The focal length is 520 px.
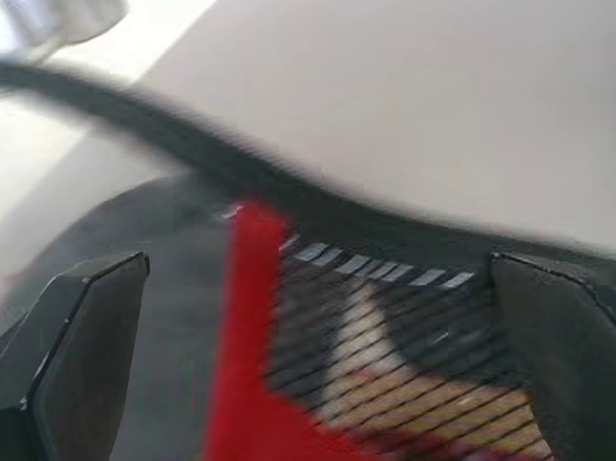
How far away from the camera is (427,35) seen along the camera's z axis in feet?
1.02

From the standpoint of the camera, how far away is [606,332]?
71 mm

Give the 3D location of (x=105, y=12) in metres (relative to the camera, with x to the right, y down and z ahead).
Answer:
(-0.198, -0.213, 0.493)

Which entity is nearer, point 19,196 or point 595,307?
point 595,307

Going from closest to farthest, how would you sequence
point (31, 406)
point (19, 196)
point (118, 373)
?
point (31, 406) < point (118, 373) < point (19, 196)

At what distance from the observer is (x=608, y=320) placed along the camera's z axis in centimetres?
7.1

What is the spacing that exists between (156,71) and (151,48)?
0.06 metres

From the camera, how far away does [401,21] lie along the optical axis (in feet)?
1.09

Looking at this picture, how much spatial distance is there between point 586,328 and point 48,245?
29.1 cm

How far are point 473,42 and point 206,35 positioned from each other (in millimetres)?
216

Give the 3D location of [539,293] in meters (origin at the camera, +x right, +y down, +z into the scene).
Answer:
(0.038, 0.010, 0.088)

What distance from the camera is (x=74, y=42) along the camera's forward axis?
493 mm

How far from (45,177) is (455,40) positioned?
27.6 cm

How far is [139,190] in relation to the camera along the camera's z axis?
0.29 meters

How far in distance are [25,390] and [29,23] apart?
1.780 ft

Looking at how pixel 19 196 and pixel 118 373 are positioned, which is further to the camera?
pixel 19 196

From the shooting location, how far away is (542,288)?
0.285 feet

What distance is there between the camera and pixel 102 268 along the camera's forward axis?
8.2 centimetres

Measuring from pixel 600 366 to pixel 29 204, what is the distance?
0.34m

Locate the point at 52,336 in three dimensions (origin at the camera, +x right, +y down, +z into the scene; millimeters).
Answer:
(-32, 13, 64)

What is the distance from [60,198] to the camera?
12.65 inches

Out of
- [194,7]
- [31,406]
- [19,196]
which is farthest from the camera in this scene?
[194,7]

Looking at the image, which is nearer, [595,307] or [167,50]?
[595,307]
